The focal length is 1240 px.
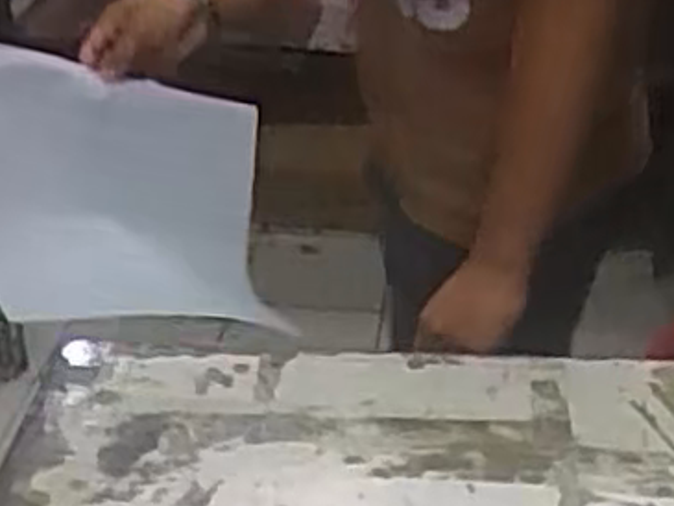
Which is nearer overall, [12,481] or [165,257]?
[12,481]

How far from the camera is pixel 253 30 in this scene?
224.1 cm

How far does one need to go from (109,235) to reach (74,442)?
1.204ft

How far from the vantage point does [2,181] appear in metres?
1.196

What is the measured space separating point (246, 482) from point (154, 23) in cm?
58.8

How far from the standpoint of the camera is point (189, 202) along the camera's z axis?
1.168 m

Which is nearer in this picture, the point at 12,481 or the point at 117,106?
the point at 12,481

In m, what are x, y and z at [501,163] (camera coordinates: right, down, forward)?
(0.135, -0.074, 1.011)

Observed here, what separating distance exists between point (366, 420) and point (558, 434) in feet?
0.453

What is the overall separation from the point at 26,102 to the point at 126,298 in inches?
8.81

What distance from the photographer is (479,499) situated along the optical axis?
802mm

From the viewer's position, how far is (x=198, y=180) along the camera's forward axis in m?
1.156

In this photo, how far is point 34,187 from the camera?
1.184 m

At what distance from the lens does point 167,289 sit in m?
1.221

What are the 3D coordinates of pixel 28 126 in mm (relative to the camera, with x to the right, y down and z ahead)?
(-270, -111, 1142)

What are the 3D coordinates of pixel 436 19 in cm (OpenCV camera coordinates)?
(8.5, -19.7, 104.9)

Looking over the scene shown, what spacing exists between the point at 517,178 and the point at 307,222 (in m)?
1.572

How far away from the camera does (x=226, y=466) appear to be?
834mm

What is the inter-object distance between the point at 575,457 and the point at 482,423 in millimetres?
73

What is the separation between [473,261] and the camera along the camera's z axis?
3.502 feet

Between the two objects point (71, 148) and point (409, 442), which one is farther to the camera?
point (71, 148)
